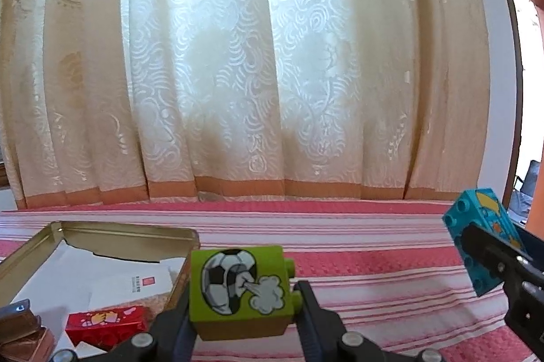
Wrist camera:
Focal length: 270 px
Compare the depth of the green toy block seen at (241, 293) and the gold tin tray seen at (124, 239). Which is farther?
the gold tin tray
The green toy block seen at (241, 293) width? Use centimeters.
about 3.8 centimetres
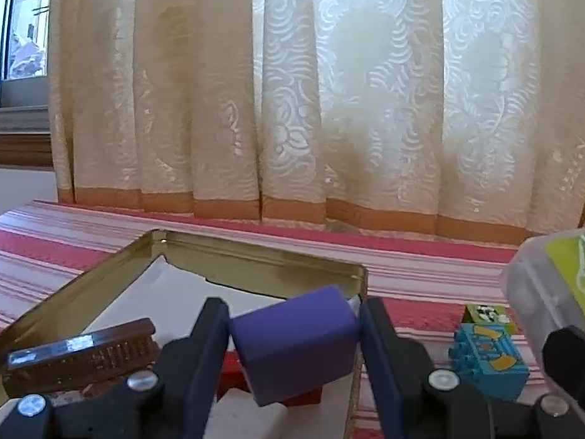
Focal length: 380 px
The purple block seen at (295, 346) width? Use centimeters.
about 3.7 centimetres
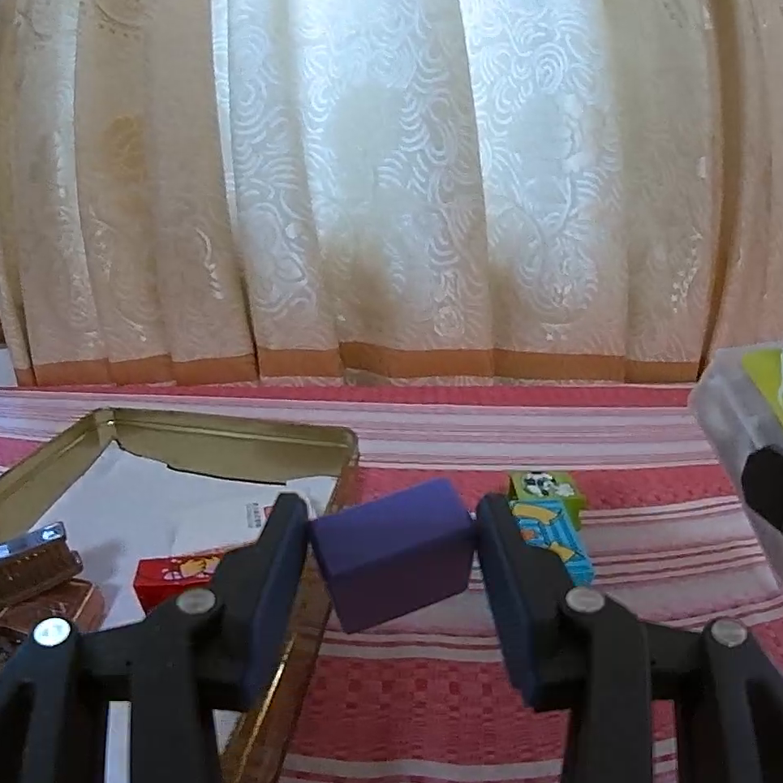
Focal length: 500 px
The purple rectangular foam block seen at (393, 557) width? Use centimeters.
about 3.6 centimetres
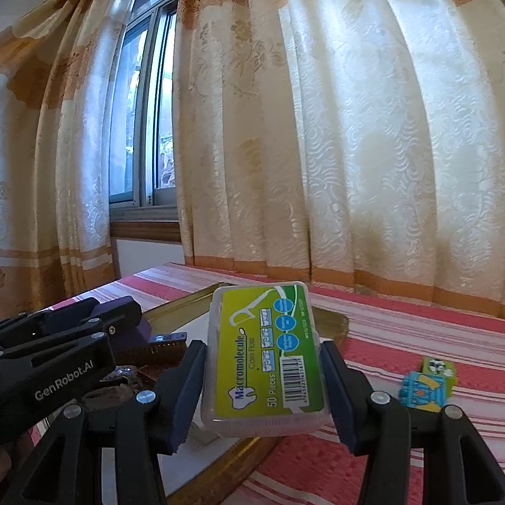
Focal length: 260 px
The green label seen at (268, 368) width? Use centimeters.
about 4.3 centimetres
